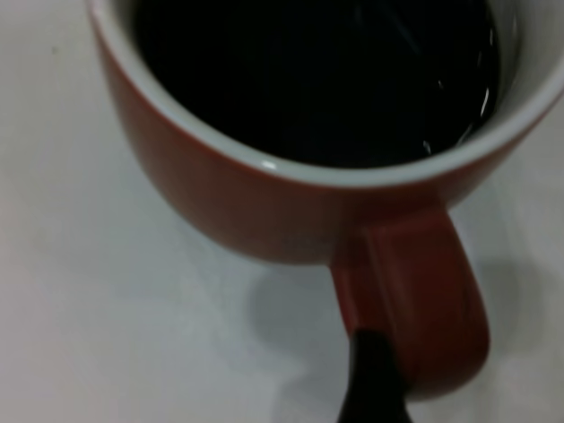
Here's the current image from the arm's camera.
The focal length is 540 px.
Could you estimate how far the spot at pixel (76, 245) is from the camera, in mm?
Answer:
167 mm.
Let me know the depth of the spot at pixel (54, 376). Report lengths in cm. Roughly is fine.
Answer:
16 cm.
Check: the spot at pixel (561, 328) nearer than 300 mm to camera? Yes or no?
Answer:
Yes.
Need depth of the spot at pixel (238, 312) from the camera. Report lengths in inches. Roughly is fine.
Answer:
7 in.
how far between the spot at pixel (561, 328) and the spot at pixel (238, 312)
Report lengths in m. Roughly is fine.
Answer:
0.10 m.
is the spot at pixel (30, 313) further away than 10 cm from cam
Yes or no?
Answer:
Yes.
